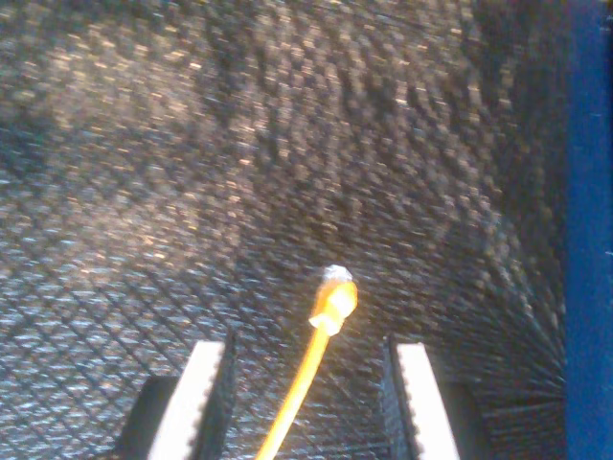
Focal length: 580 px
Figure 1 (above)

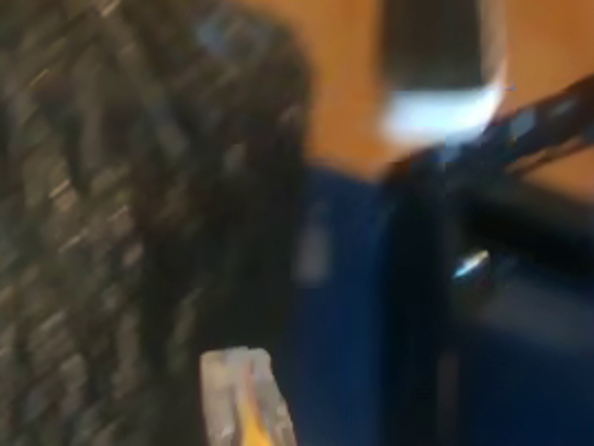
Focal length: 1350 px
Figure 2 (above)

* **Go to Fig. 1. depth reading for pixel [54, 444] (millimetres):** 229
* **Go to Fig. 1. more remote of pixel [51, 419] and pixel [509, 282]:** pixel [509, 282]
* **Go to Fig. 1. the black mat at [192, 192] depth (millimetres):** 258
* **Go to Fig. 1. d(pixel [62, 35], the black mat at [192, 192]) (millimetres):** 81
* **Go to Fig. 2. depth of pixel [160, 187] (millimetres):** 489
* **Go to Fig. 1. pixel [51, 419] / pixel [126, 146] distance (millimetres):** 113
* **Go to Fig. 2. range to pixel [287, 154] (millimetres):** 539
